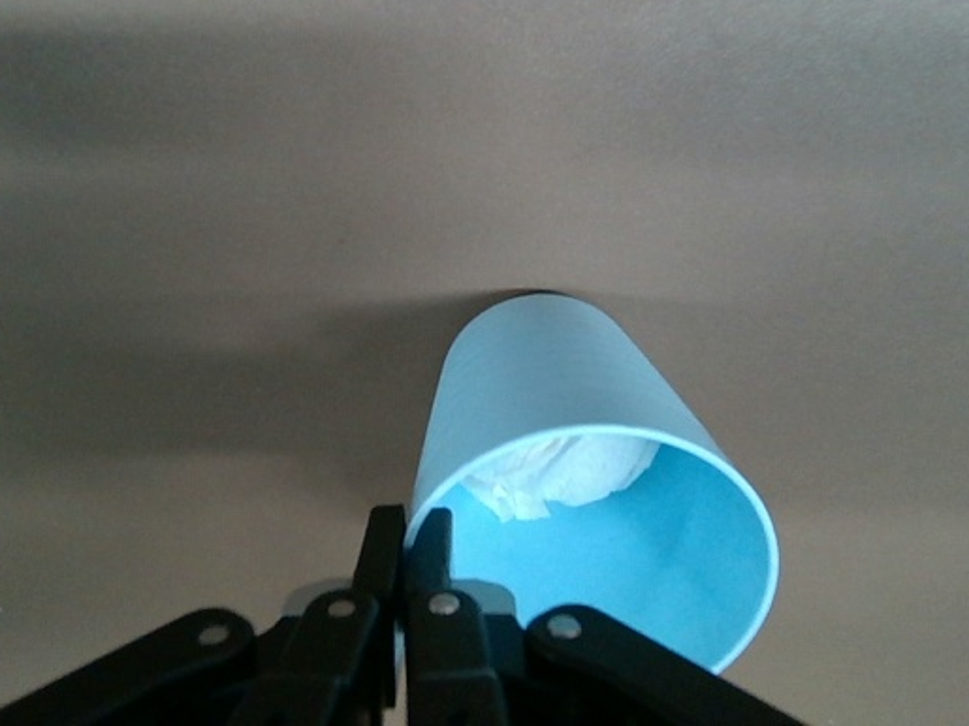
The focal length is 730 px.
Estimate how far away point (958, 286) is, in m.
0.204
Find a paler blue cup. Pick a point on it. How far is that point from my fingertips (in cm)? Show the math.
Where the fingertips would meet: at (412, 542), depth ≈ 16.4 cm
Paler blue cup: at (674, 555), depth ≈ 16.8 cm
Ahead = object depth − fingertip depth = 16.8 − 16.4 = 0.4 cm
Right of the fingertips ≈ 6.1 cm
Down from the fingertips ≈ 0.5 cm
Straight-line distance = √(ahead² + right² + down²) = √(0.4² + 6.1² + 0.5²) = 6.1 cm
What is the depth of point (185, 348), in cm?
21.1
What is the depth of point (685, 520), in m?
0.170
